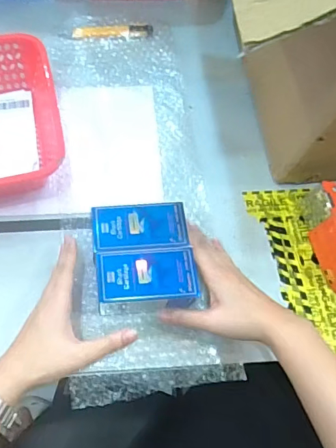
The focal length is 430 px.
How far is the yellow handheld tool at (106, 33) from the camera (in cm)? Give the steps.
Opposite edges: (60, 34), (152, 33)
Actual size across the view: about 14.4 cm
Size in the image = sqrt((152 - 60)^2 + (34 - 33)^2) = 92 px
Depth = focal length * actual size / size in the image = 430 * 14.4 / 92 = 67.3 cm
